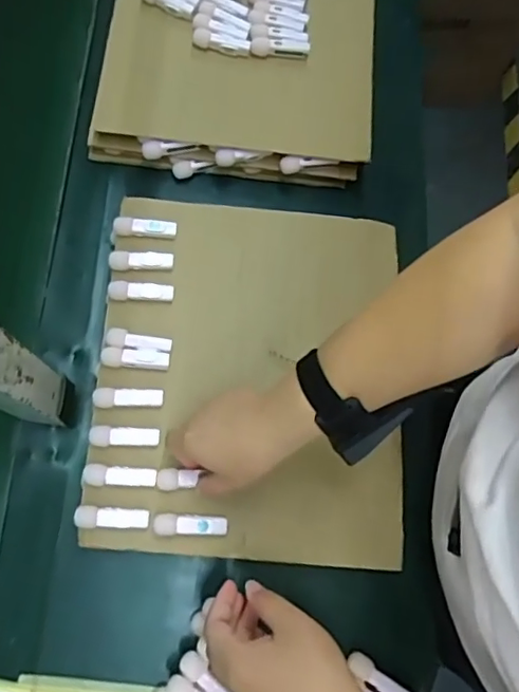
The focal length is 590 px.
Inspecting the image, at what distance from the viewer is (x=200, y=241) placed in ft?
1.963

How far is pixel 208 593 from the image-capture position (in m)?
0.552

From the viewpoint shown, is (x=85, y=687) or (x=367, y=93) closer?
(x=85, y=687)

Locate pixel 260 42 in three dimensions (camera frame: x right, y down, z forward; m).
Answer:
(0.000, -0.340, 0.649)

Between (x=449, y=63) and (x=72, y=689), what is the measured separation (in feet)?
4.862

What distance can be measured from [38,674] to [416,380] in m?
0.411

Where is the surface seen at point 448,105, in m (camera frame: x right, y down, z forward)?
(0.487, -0.629, 1.564)

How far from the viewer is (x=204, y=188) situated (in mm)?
654

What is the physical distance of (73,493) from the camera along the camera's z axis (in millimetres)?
558

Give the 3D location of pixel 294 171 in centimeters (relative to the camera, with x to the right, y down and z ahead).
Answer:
(3.7, -19.3, 64.8)

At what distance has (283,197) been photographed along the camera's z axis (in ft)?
2.166

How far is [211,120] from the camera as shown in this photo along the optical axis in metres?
0.717

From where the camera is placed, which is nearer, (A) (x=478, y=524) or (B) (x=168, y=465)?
(A) (x=478, y=524)

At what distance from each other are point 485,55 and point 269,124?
0.979 meters

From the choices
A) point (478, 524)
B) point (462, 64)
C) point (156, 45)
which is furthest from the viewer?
point (462, 64)

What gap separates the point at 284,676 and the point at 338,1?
68.3 centimetres

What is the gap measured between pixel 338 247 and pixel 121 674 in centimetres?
45.7

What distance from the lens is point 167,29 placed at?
0.661 m

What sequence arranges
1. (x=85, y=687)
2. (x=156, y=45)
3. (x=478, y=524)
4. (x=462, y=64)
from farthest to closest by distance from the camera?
1. (x=462, y=64)
2. (x=156, y=45)
3. (x=85, y=687)
4. (x=478, y=524)

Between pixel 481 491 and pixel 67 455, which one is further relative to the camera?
pixel 67 455

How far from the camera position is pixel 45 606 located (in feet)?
1.733

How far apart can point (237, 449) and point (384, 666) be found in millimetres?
255

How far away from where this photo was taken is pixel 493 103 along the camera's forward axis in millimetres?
1551
